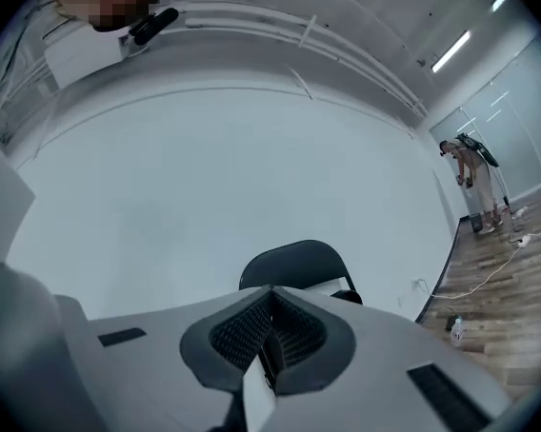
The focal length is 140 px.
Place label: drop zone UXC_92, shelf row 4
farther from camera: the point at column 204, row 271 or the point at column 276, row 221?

the point at column 276, row 221

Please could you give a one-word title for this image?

Workspace

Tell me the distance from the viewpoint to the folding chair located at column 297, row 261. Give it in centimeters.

53.2 cm

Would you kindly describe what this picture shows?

A wide-angle view past a gripper shows a dark chair by a large white wall, with a person bending over on the right and a cable and a bottle on the floor.

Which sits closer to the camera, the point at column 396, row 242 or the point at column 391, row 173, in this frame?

the point at column 396, row 242

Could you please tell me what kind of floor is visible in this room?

The floor has a wood-plank look.

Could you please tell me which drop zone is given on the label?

The drop zone on the label is UXC_92.

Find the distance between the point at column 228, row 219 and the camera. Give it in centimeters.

55.4 cm

